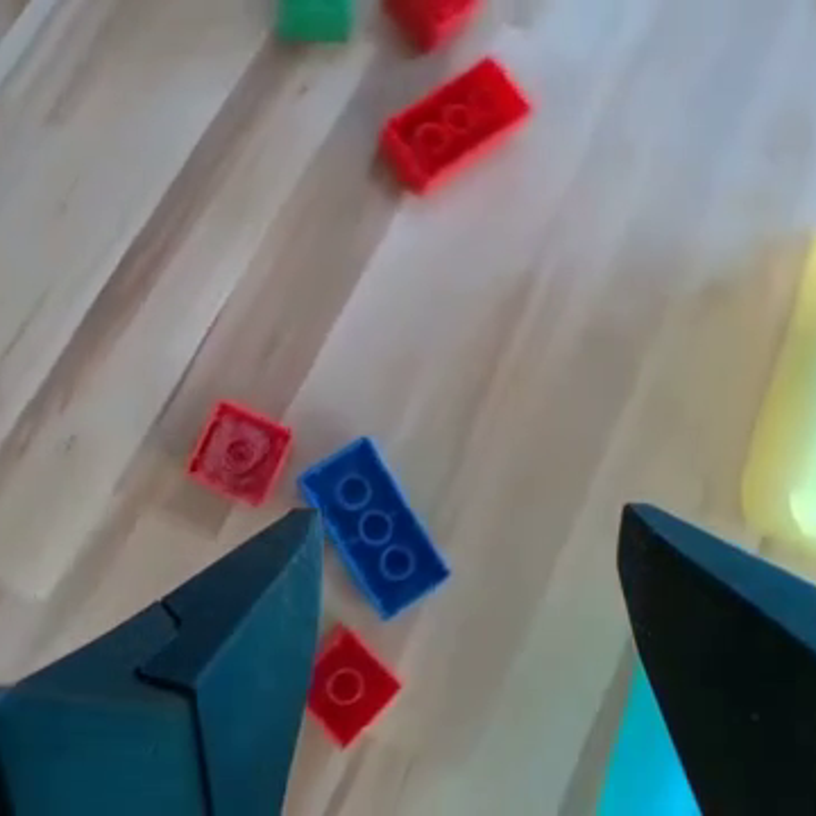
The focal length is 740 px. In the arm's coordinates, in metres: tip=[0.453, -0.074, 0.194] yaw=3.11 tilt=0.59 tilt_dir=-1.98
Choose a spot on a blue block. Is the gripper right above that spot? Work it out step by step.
Blue block: pixel (388, 554)
Spot straight below the gripper: (319, 544)
Offset right in the picture ≈ 0.026 m
Offset up in the picture ≈ -0.004 m
Picture right, in the arm's axes = (cos(yaw), sin(yaw)) = (cos(3.11), sin(3.11)) = (-1.000, 0.032)
Picture up, in the arm's axes = (-sin(yaw), cos(yaw)) = (-0.032, -1.000)
Move = offset right * picture right + offset up * picture up = 0.026 * (-1.000, 0.032) + (-0.004) * (-0.032, -1.000) = (-0.026, 0.005) m
Target = tip + move = (0.453, -0.074) + (-0.026, 0.005) = (0.427, -0.069) m
Length of the move = sqrt((-0.026)^2 + 0.005^2) = 0.026 m
Lined up (within 0.02 m)? 0.026 >= 0.02, so no
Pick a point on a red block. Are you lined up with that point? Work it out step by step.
Red block: pixel (449, 128)
Spot straight below the gripper: (319, 544)
Offset right in the picture ≈ 0.049 m
Offset up in the picture ≈ 0.178 m
Picture right, in the arm's axes = (cos(yaw), sin(yaw)) = (cos(3.11), sin(3.11)) = (-1.000, 0.032)
Picture up, in the arm's axes = (-sin(yaw), cos(yaw)) = (-0.032, -1.000)
Move = offset right * picture right + offset up * picture up = 0.049 * (-1.000, 0.032) + 0.178 * (-0.032, -1.000) = (-0.055, -0.176) m
Target = tip + move = (0.453, -0.074) + (-0.055, -0.176) = (0.398, -0.250) m
Length of the move = sqrt((-0.055)^2 + (-0.176)^2) = 0.184 m
Lined up (within 0.02 m)? 0.184 >= 0.02, so no
